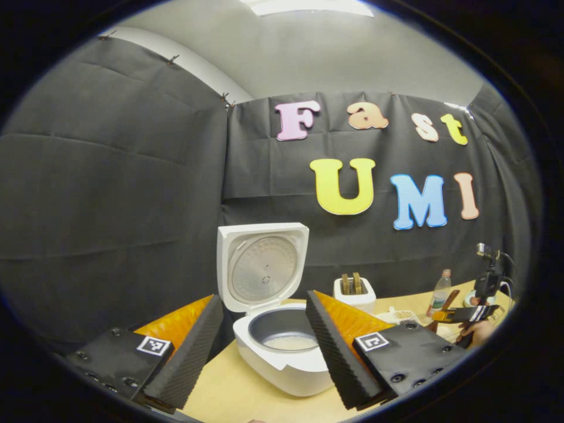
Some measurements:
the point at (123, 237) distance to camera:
48.8 cm.
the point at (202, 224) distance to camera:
91.7 cm.
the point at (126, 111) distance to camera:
45.6 cm.
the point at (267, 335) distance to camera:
41.5 cm.
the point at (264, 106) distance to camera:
115.8 cm.
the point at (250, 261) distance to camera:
42.6 cm.
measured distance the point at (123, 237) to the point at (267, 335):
61.2 cm.
